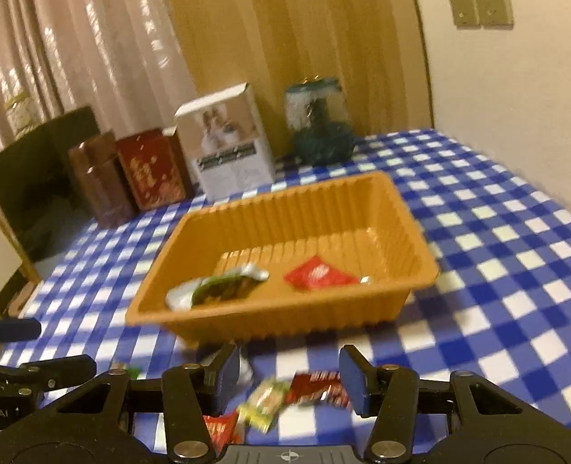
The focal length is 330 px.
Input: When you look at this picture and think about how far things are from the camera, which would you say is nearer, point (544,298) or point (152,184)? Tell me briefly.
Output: Between point (544,298) and point (152,184), the lens is nearest to point (544,298).
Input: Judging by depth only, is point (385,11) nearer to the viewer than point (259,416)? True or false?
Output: false
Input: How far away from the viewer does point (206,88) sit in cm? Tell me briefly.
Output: The camera sees point (206,88) at a depth of 65.4 cm.
